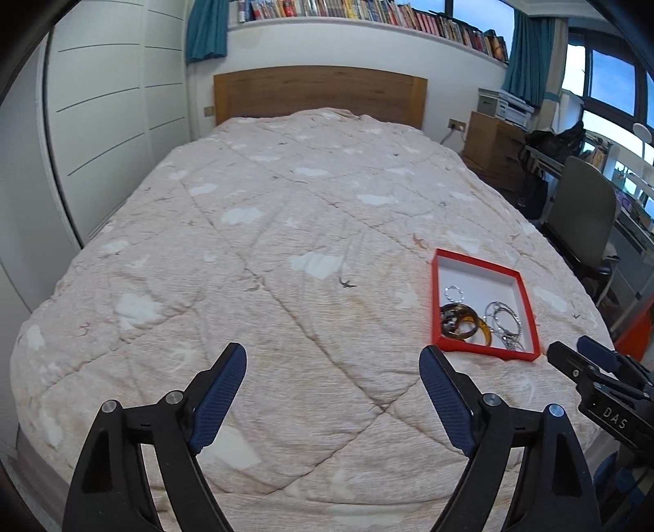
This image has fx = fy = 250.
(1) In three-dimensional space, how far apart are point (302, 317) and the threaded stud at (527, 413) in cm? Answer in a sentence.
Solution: This image doesn't seem to have a threaded stud in it.
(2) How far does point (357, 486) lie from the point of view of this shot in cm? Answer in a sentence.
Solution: I'd say 20.8 centimetres.
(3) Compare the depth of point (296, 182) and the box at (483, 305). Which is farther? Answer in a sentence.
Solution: That's point (296, 182).
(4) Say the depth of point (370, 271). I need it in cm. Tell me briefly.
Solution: 45.1 centimetres or so.
